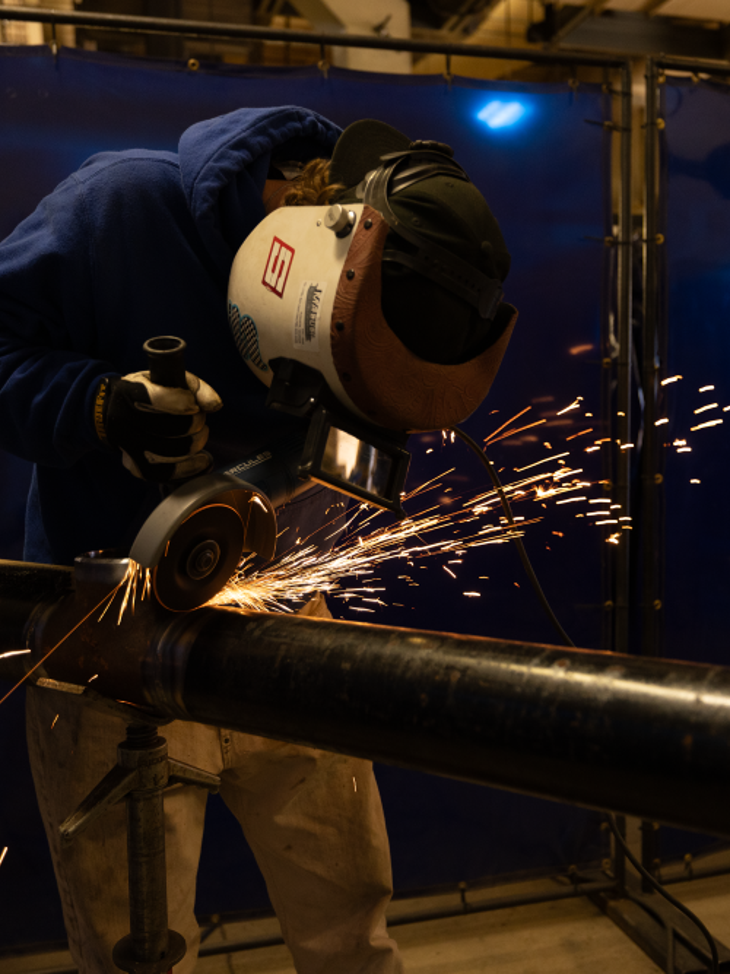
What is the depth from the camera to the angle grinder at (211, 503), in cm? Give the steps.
Edge pixels: (149, 339), (270, 557)
Actual size across the view ≈ 27.8 cm
Apparent size = √((270 − 149)² + (557 − 339)²) = 249 px
Focal length ≈ 930 px
Distance = focal length × actual size / apparent size = 930 × 27.8 / 249 = 103.8 cm
